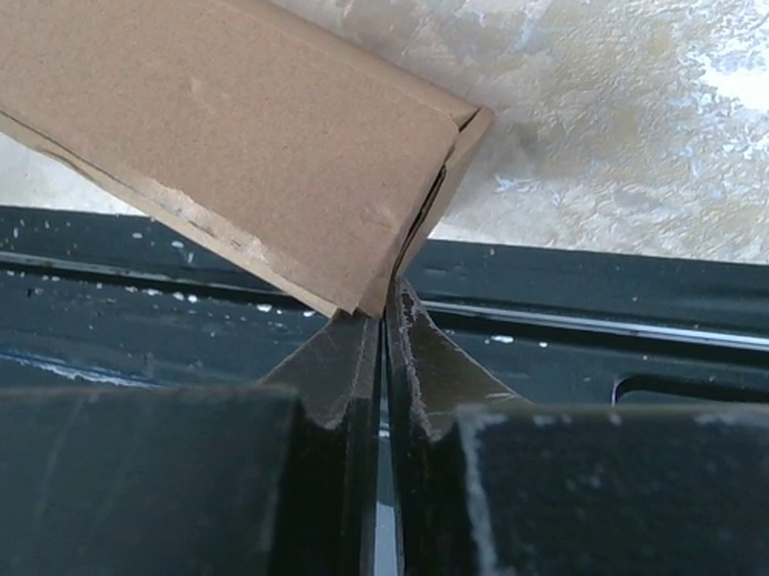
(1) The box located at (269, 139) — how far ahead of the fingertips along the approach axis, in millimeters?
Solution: ~14 millimeters.
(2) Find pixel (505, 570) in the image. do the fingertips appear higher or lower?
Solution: Higher.
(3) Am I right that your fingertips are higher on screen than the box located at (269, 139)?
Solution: No.
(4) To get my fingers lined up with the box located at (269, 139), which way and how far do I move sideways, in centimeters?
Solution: Left: 2.4 centimeters.
